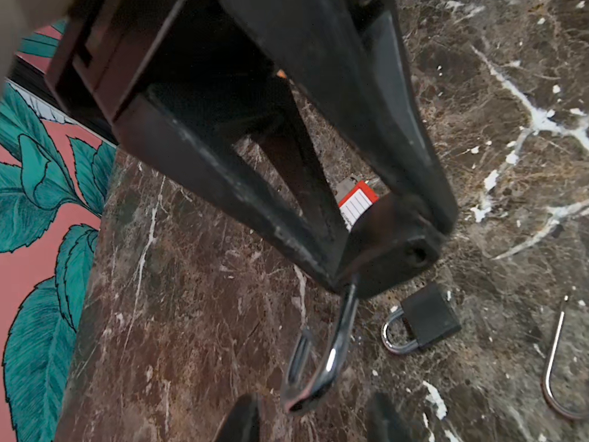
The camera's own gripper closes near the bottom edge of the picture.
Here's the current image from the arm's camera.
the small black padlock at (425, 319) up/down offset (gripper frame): down by 9.1 cm
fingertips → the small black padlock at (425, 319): 17.4 cm
